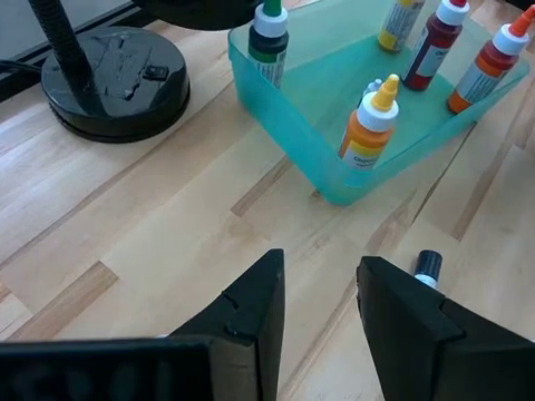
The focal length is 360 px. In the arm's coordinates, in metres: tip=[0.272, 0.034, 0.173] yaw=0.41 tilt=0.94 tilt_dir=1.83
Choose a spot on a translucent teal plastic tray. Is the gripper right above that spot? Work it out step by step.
Translucent teal plastic tray: pixel (336, 60)
Going straight down, the gripper lands at: (258, 363)
Offset right in the image ≈ 0.071 m
Offset up in the image ≈ 0.324 m
Image right, in the arm's axes = (cos(yaw), sin(yaw)) = (cos(0.41), sin(0.41)) = (0.917, 0.399)
Image up, in the arm's axes = (-sin(yaw), cos(yaw)) = (-0.399, 0.917)
Move = offset right × image right + offset up × image up = 0.071 × (0.917, 0.399) + 0.324 × (-0.399, 0.917) = (-0.064, 0.325) m
New position = tip + move = (0.272, 0.034) + (-0.064, 0.325) = (0.208, 0.359) m
Length of the move = √((-0.064)² + 0.325²) = 0.331 m
Lined up (within 0.02 m)? 0.331 ≥ 0.02, so no
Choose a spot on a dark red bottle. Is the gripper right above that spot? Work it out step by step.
Dark red bottle: pixel (444, 23)
Going straight down, the gripper lands at: (258, 363)
Offset right in the image ≈ 0.151 m
Offset up in the image ≈ 0.289 m
Image right, in the arm's axes = (cos(yaw), sin(yaw)) = (cos(0.41), sin(0.41)) = (0.917, 0.399)
Image up, in the arm's axes = (-sin(yaw), cos(yaw)) = (-0.399, 0.917)
Move = offset right × image right + offset up × image up = 0.151 × (0.917, 0.399) + 0.289 × (-0.399, 0.917) = (0.023, 0.325) m
New position = tip + move = (0.272, 0.034) + (0.023, 0.325) = (0.295, 0.359) m
Length of the move = √(0.023² + 0.325²) = 0.326 m
Lined up (within 0.02 m)? 0.326 ≥ 0.02, so no
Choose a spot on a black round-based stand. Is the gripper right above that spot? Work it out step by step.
Black round-based stand: pixel (119, 100)
Going straight down, the gripper lands at: (258, 363)
Offset right in the image ≈ -0.135 m
Offset up in the image ≈ 0.201 m
Image right, in the arm's axes = (cos(yaw), sin(yaw)) = (cos(0.41), sin(0.41)) = (0.917, 0.399)
Image up, in the arm's axes = (-sin(yaw), cos(yaw)) = (-0.399, 0.917)
Move = offset right × image right + offset up × image up = -0.135 × (0.917, 0.399) + 0.201 × (-0.399, 0.917) = (-0.204, 0.130) m
New position = tip + move = (0.272, 0.034) + (-0.204, 0.130) = (0.068, 0.164) m
Length of the move = √((-0.204)² + 0.130²) = 0.242 m
Lined up (within 0.02 m)? 0.242 ≥ 0.02, so no
